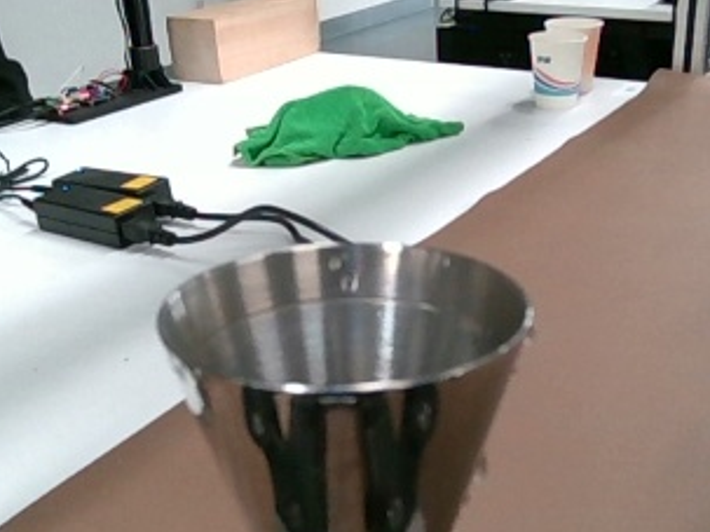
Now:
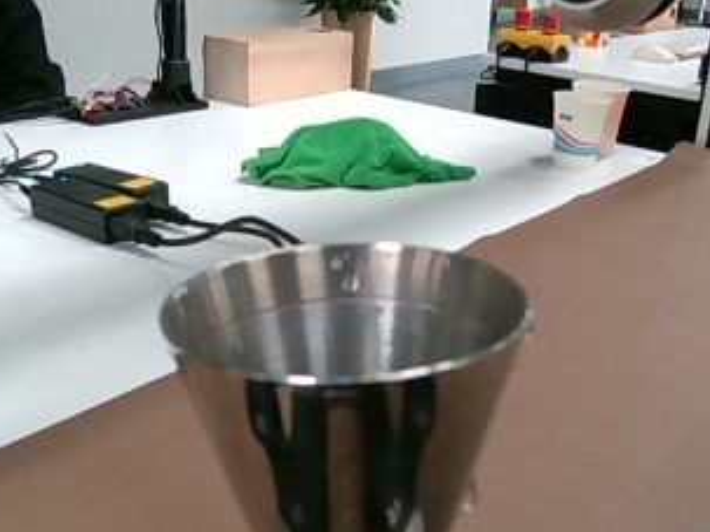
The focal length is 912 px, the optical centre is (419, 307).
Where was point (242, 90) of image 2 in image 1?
[212, 68]
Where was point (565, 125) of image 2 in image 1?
[545, 67]
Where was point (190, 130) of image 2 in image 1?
[169, 116]
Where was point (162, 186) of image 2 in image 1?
[163, 182]
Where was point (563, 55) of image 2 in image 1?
out of view
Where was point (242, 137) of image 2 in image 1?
[223, 117]
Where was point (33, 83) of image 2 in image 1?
out of view
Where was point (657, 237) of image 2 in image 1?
[654, 172]
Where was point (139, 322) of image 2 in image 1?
hidden
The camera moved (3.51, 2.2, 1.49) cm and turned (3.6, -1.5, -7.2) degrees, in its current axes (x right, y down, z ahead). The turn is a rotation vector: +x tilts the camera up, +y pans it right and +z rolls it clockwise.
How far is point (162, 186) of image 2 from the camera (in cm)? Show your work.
Match in image 1: (163, 182)
Lens distortion: small
Corrected for the turn = (163, 182) rotated by (-3.6, 1.5, 7.2) degrees = (204, 211)
Shift in x = 204 − 162 = 42 px
Pixels from centre = 204 − 419 = -215 px
Depth = (focal length × move right − pixels from centre × move ahead) ÷ shift = (912 × 3.51 − (-215) × 1.49) ÷ 42 = (3201.12 − (-320.35)) ÷ 42 = 3521.47 ÷ 42 = 83.8 cm
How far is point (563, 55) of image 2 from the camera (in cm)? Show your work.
Match in image 1: out of view, so can't triangulate
Estimated depth ≈ 197.0 cm
